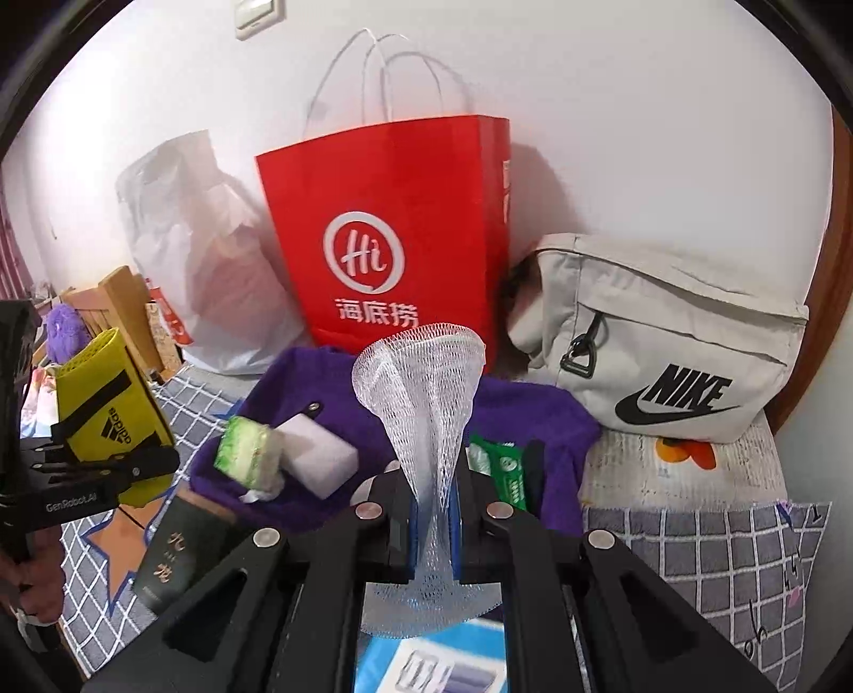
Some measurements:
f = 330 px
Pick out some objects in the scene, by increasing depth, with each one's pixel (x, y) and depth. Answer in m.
1. beige nike bag: [648, 341]; 0.238 m
2. white soap bar: [322, 461]; 0.261 m
3. white plastic bag: [194, 241]; 0.264 m
4. red paper bag: [384, 230]; 0.265 m
5. green snack packet: [506, 469]; 0.270 m
6. purple cloth bag: [518, 413]; 0.309 m

